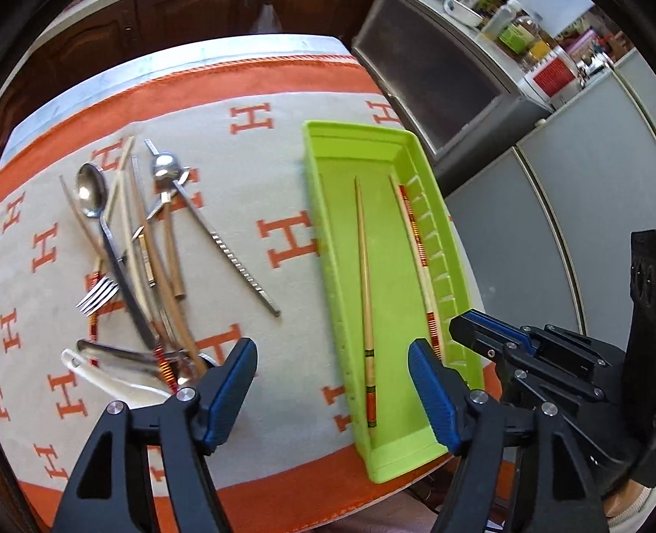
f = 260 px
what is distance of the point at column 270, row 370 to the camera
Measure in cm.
About 18.6cm from the camera.
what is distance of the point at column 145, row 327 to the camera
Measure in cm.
About 15.9cm from the camera.
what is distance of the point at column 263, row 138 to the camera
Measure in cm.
About 24.0cm from the camera.
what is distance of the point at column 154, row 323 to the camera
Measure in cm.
About 16.5cm from the camera.
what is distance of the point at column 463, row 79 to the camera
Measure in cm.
About 44.2cm from the camera.
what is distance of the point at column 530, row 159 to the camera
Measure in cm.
About 39.2cm from the camera.
